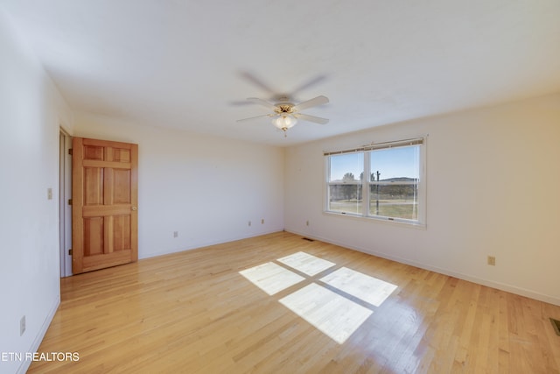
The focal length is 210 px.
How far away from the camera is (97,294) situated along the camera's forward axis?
256 cm

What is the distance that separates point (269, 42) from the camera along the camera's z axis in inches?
62.3

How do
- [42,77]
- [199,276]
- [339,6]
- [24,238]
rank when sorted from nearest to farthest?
1. [339,6]
2. [24,238]
3. [42,77]
4. [199,276]

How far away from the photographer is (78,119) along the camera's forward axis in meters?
3.19

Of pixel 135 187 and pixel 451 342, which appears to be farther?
pixel 135 187

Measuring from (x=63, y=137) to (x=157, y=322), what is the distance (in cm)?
293

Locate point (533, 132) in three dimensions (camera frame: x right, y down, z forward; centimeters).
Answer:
(305, -65, 253)

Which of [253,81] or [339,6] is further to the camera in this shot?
[253,81]

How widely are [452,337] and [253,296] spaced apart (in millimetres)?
2002

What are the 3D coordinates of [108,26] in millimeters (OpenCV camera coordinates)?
(-1172, -1097, 1436)

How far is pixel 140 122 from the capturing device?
3.62 metres

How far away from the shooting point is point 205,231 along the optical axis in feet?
14.8

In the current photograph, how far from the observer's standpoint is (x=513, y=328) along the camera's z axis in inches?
79.6

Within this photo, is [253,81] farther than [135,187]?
No

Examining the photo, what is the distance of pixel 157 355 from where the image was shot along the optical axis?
5.52ft

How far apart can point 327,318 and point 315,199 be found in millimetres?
3173

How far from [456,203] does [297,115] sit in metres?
2.68

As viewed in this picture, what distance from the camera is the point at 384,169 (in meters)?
3.93

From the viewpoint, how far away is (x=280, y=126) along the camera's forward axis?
255 centimetres

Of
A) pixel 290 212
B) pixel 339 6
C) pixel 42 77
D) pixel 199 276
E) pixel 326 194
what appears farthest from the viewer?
pixel 290 212

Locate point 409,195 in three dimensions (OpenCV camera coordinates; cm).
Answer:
(223, 15, 362)

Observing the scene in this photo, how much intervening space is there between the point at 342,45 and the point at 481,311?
10.0 feet

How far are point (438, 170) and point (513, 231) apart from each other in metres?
1.12
